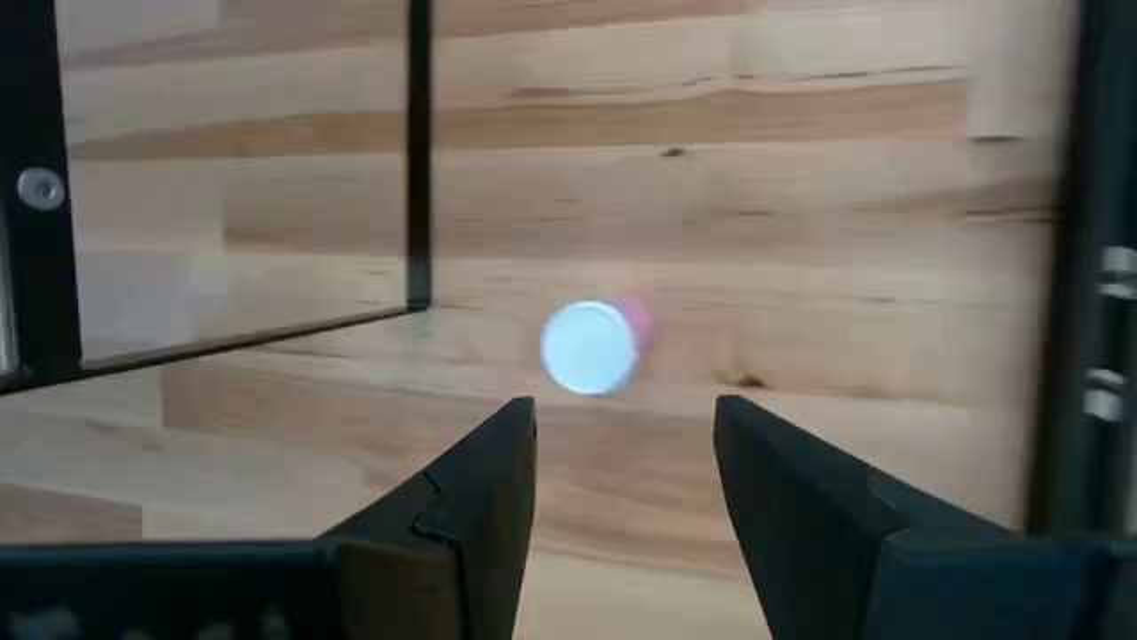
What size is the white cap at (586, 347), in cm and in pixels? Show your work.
Physical size ≈ 2.8 cm
Endpoints: (542, 347), (636, 347)
Apparent size = 636 − 542 = 94 px
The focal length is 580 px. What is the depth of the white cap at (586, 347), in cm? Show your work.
Distance from the camera = focal length × physical size / apparent size = 580 × 2.8 / 94 = 17.3 cm
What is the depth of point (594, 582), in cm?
24.3
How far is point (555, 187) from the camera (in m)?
0.23
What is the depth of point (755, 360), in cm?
21.9
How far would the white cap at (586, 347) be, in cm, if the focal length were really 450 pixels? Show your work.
Distance from the camera = focal length × physical size / apparent size = 450 × 2.8 / 94 = 13.4 cm
